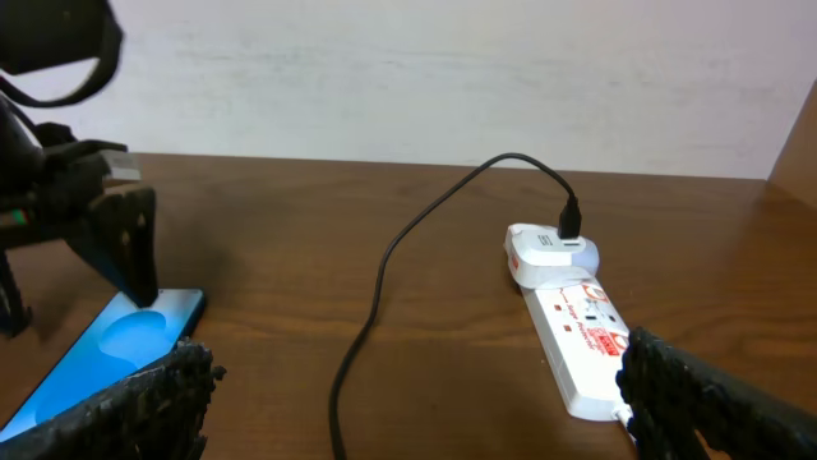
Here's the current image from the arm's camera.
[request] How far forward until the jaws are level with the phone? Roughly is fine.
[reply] 17 centimeters
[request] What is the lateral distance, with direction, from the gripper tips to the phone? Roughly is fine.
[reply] 20 centimeters to the left
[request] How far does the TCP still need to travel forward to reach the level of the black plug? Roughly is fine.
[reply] 24 centimeters
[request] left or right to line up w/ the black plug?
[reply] right
